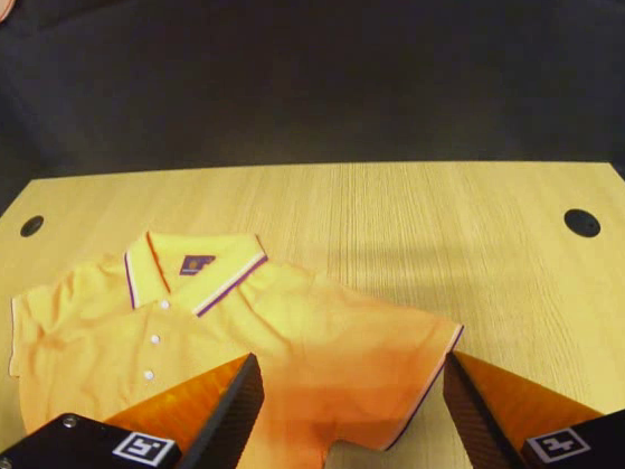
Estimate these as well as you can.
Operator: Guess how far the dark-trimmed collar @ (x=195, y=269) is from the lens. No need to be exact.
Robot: 0.37 m
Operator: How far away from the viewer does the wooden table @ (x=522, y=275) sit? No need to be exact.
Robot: 0.32 m
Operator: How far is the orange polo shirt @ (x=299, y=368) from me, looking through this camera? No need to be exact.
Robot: 0.28 m
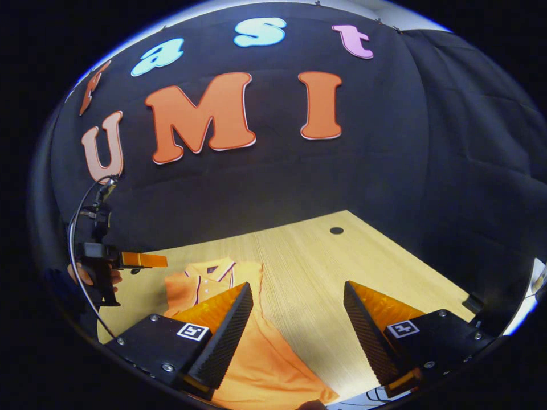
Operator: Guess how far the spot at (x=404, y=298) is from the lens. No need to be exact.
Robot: 0.28 m
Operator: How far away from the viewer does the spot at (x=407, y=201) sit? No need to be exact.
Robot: 0.59 m
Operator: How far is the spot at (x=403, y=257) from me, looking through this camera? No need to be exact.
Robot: 0.41 m
